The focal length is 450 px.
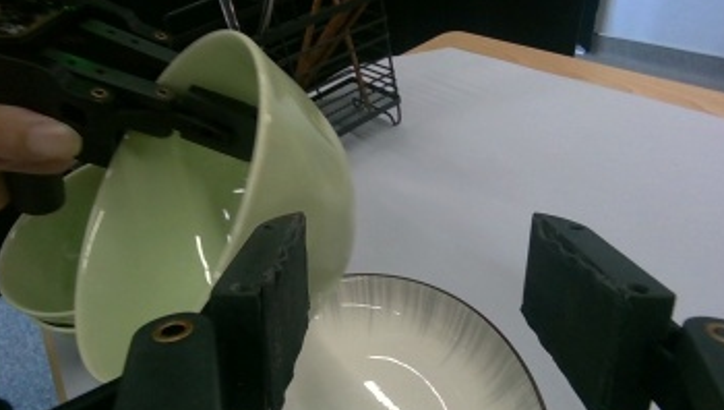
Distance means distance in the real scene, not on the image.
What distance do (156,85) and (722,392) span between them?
0.647 feet

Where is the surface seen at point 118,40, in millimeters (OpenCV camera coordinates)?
(-104, -71, 198)

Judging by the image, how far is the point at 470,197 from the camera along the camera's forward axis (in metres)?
0.348

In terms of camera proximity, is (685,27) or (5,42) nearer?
(5,42)

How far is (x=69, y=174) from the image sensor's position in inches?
11.61

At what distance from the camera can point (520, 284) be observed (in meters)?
0.277

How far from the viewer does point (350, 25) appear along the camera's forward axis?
38.0 cm

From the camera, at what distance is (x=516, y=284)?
278 millimetres

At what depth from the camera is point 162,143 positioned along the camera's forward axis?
204mm

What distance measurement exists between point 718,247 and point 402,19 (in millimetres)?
1259

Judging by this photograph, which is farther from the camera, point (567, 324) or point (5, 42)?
point (5, 42)

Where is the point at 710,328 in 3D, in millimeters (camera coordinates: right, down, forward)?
(51, 18, 63)

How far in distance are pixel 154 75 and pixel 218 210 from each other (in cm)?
6.6

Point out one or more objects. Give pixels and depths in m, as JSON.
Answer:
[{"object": "green bowl", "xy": [197, 222], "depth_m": 0.210}, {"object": "plate", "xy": [396, 386], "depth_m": 0.229}]

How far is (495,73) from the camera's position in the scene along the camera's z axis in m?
0.497

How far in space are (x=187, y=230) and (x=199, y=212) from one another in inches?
0.40

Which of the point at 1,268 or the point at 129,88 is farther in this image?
the point at 1,268

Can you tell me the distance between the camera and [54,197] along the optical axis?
0.780 feet
